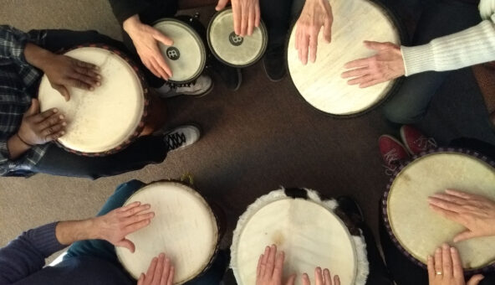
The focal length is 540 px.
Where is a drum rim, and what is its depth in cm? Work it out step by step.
Pixel: (144, 93)
Endpoints: (109, 154), (114, 48)
Size in pixels = √((114 − 109)² + (154 − 48)²) = 106 px
Real size ≈ 33.8 cm
Depth = focal length × real size ÷ size in pixels = 540 × 33.8 ÷ 106 = 172.2 cm
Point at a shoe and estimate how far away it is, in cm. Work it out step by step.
Pixel: (187, 88)
Endpoints: (157, 92), (212, 84)
Size in pixels = √((212 − 157)² + (92 − 84)²) = 56 px
Real size ≈ 21.6 cm
Depth = focal length × real size ÷ size in pixels = 540 × 21.6 ÷ 56 = 208.3 cm
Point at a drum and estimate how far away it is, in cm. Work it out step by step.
Pixel: (101, 105)
Endpoints: (80, 153), (122, 54)
Size in pixels = √((122 − 80)² + (153 − 54)²) = 108 px
Real size ≈ 34.0 cm
Depth = focal length × real size ÷ size in pixels = 540 × 34.0 ÷ 108 = 170.0 cm
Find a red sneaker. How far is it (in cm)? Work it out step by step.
Pixel: (415, 140)
Endpoints: (400, 132), (435, 147)
Size in pixels = √((435 − 400)² + (147 − 132)²) = 38 px
Real size ≈ 13.9 cm
Depth = focal length × real size ÷ size in pixels = 540 × 13.9 ÷ 38 = 197.5 cm
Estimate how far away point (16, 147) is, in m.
1.736
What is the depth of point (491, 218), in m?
1.480
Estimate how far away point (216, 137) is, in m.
2.172
